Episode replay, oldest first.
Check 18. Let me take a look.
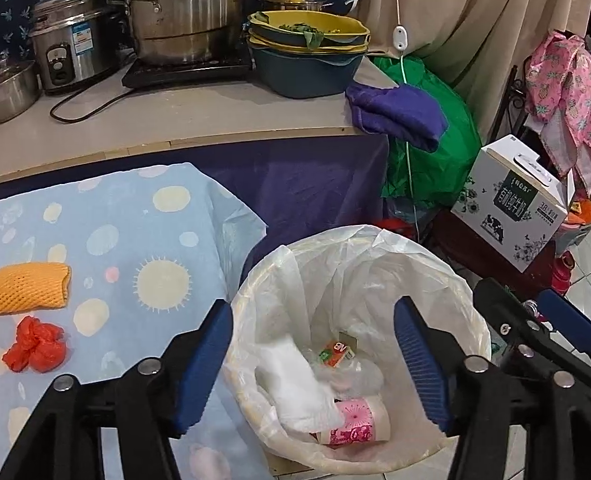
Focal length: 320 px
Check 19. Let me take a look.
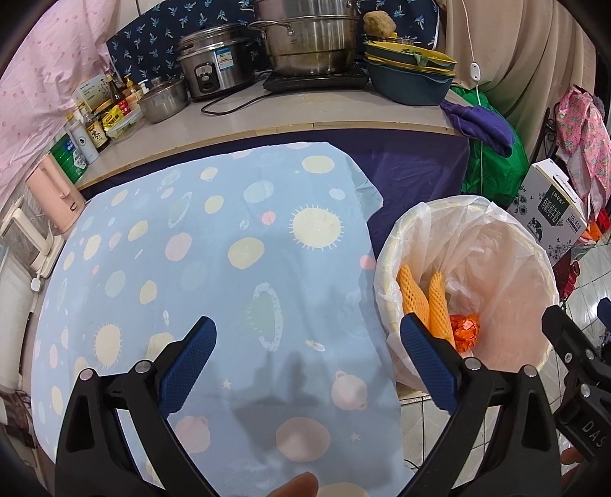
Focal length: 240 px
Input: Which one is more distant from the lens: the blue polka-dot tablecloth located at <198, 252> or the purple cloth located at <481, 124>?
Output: purple cloth
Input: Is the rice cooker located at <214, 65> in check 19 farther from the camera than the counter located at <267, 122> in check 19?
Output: Yes
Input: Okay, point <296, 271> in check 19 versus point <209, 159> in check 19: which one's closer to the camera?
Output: point <296, 271> in check 19
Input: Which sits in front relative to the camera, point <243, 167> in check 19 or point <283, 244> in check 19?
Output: point <283, 244> in check 19
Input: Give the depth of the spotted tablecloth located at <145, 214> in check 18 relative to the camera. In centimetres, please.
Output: 38.0
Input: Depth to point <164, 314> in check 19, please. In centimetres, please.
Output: 23.5
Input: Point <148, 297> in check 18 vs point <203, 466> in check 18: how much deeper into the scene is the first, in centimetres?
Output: 9.7
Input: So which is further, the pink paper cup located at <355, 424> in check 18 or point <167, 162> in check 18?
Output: point <167, 162> in check 18
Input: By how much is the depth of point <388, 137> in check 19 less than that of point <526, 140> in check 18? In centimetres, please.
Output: 31.6
